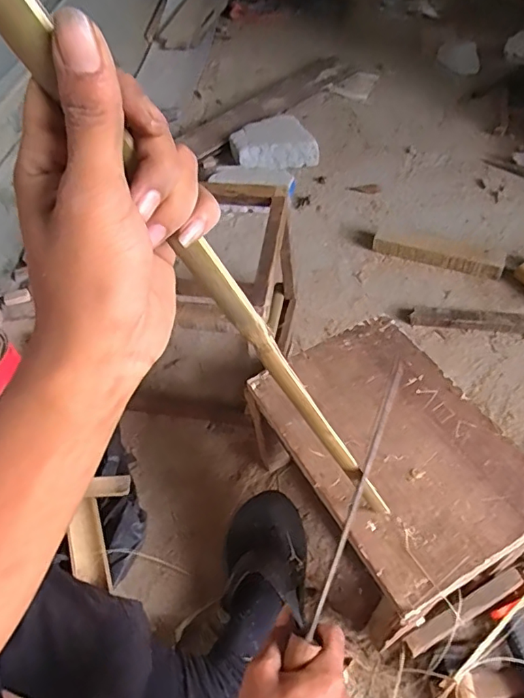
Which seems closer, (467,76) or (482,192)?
(482,192)

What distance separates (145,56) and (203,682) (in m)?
2.041

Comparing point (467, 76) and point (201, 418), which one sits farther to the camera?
point (467, 76)

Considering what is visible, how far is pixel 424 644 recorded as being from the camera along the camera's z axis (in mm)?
625

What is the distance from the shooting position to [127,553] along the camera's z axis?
0.703m

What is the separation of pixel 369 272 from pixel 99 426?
934 millimetres

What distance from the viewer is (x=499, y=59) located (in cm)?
166.5

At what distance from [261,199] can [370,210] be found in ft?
1.538

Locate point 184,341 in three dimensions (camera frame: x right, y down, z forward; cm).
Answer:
(-15.2, -1.4, 98.9)

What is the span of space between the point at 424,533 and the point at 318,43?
192.5 cm

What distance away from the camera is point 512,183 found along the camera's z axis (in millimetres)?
1252

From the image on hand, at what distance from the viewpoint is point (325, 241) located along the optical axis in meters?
1.169

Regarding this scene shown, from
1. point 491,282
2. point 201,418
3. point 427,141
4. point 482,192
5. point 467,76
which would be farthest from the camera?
point 467,76

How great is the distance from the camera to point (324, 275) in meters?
1.095

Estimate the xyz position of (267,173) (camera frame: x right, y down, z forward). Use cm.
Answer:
(1.3, -43.2, 124.9)

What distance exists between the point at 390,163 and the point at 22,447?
1337mm

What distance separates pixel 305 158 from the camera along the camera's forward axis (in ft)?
4.436

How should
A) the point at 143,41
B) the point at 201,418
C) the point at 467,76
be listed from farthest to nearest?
the point at 143,41 > the point at 467,76 > the point at 201,418

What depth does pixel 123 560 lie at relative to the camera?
69.9cm

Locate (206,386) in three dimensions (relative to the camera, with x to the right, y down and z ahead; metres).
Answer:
(-0.101, 0.069, 0.924)

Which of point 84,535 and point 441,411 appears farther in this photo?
point 84,535

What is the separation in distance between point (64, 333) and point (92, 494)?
1.989 feet

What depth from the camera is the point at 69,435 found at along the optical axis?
0.717 feet
